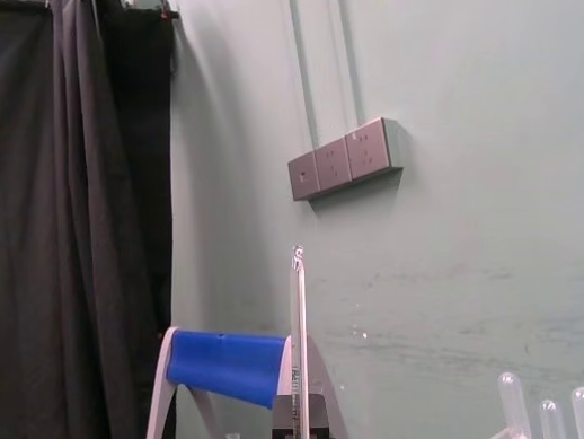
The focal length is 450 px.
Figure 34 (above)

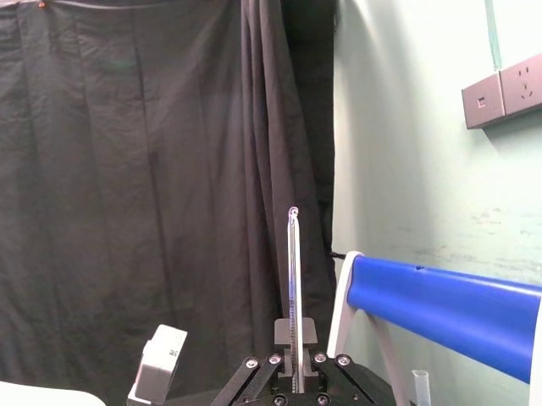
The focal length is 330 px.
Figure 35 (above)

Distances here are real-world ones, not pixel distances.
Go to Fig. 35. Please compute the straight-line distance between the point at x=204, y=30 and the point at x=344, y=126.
0.603 m.

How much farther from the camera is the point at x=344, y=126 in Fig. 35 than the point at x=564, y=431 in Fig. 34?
0.941 m.

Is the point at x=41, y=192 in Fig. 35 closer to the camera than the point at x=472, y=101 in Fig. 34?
No.

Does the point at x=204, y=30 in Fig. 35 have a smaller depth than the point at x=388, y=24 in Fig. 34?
No.

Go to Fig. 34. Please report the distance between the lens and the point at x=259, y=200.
1.112 m.

